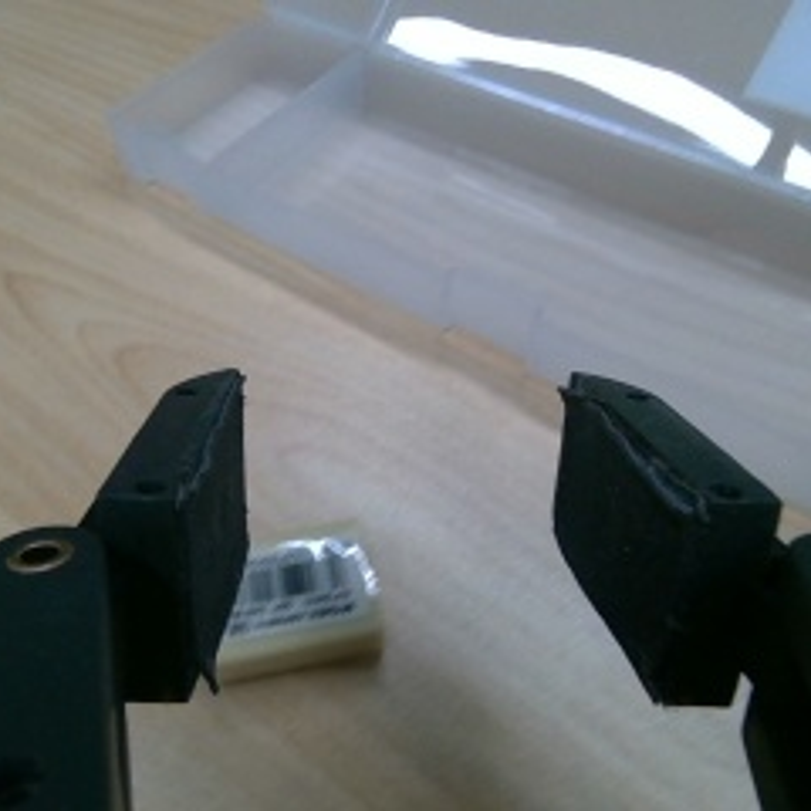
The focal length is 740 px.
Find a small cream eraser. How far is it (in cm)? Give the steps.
Location: (305, 620)
Edge pixels: (281, 546), (304, 662)
Apparent size = sqrt((304 - 281)^2 + (662 - 546)^2) = 118 px
Physical size ≈ 2.2 cm
Distance = focal length * physical size / apparent size = 740 * 2.2 / 118 = 13.8 cm
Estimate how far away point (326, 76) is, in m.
0.220
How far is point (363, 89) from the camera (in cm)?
23.4
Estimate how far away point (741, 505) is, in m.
0.070
